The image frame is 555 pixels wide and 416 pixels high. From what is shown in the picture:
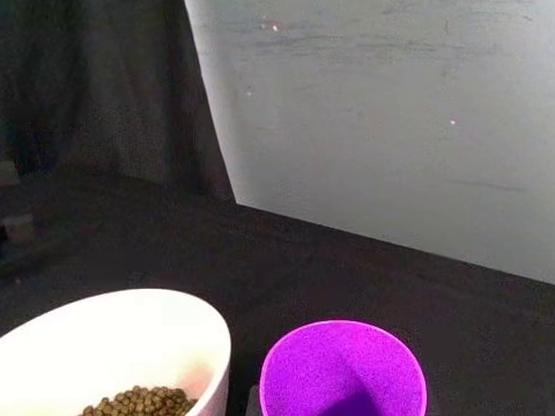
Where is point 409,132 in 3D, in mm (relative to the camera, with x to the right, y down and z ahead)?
(205, -117, 699)

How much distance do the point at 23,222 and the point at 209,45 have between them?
26.19 inches

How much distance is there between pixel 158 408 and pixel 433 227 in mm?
578

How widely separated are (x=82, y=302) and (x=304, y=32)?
0.622 m

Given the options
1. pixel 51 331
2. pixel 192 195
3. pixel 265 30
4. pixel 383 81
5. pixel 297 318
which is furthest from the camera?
pixel 265 30

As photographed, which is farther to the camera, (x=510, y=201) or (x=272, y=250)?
(x=510, y=201)

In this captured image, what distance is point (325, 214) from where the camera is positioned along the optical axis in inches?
34.88

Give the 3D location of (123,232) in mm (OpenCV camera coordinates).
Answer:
(-178, 30, 539)

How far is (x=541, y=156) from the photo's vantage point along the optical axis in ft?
1.917

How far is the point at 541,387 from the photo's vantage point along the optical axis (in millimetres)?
262

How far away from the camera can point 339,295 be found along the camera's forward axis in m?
0.372

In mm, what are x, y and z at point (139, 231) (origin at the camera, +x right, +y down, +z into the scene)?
(-158, 28, 535)

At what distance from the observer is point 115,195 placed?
25.82 inches

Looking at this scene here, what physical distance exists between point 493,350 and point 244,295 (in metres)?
0.202

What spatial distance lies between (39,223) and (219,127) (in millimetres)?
473

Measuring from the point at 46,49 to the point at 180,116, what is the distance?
0.781ft

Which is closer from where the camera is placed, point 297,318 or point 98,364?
point 98,364

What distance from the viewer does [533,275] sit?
25.64 inches

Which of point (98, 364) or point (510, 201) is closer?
point (98, 364)

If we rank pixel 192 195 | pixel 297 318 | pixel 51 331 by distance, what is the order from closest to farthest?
1. pixel 51 331
2. pixel 297 318
3. pixel 192 195

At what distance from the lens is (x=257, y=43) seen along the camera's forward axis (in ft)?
2.751

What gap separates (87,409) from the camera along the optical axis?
267 millimetres

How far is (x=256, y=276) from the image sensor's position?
16.37 inches
